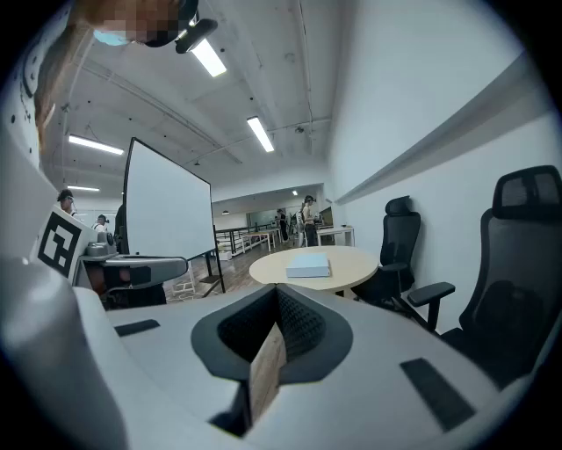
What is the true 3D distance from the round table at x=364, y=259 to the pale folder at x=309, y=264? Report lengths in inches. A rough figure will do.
Approx. 17 inches.
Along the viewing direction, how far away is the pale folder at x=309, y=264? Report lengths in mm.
Approx. 716 millimetres.
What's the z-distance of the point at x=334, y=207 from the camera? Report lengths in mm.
Approx. 3708 millimetres.
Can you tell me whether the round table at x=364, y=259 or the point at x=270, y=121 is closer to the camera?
The round table at x=364, y=259.
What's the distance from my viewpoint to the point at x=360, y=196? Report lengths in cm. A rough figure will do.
Approx. 204 centimetres.
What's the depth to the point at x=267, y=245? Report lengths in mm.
Approx. 5807 millimetres.
